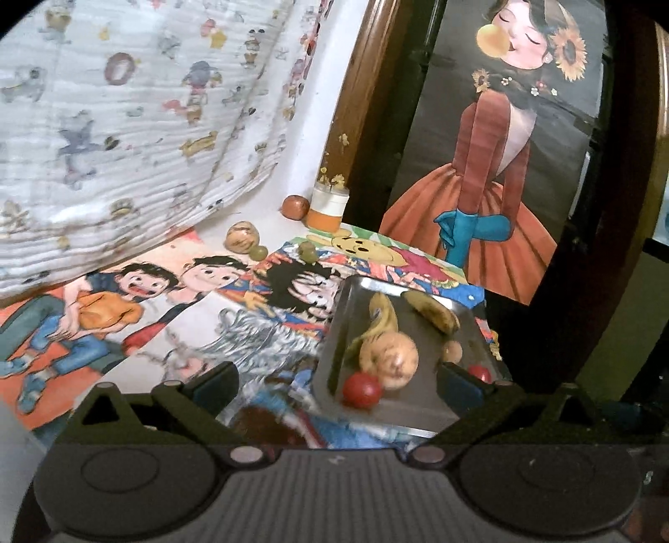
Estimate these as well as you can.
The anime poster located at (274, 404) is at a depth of 224 millimeters.
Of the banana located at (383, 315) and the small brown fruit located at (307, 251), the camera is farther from the small brown fruit.
